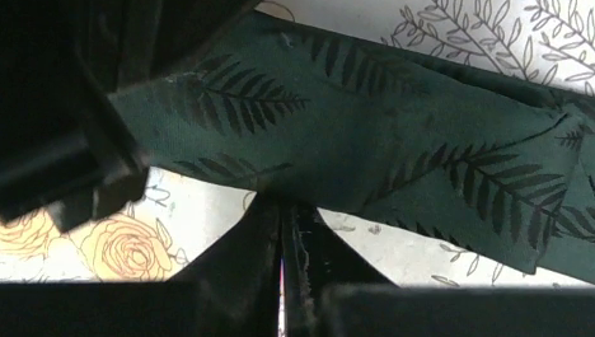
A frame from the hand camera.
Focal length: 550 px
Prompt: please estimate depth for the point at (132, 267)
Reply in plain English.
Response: The point at (132, 267) sits 168 mm from the camera.

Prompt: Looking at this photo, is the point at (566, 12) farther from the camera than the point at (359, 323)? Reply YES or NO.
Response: YES

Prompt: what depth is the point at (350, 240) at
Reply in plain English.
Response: The camera sees the point at (350, 240) at a depth of 156 mm.

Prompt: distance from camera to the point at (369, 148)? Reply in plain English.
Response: Judging by eye, the point at (369, 148) is 134 mm from the camera.

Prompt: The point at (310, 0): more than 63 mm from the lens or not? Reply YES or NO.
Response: YES

